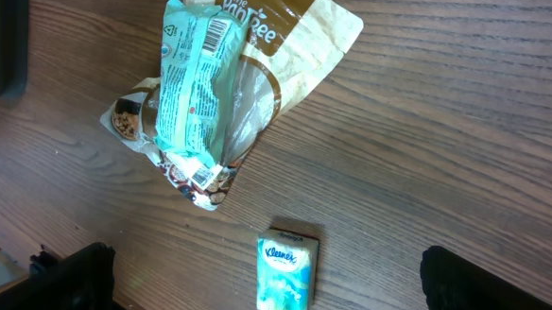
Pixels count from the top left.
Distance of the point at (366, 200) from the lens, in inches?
10.2 inches.
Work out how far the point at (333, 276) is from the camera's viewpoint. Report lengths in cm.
28.4 centimeters.
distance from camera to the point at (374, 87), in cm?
23.9 centimeters.
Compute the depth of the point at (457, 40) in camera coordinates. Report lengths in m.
0.211 meters.
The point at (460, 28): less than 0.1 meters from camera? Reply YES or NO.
NO.
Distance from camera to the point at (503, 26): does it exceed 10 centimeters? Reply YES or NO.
YES.
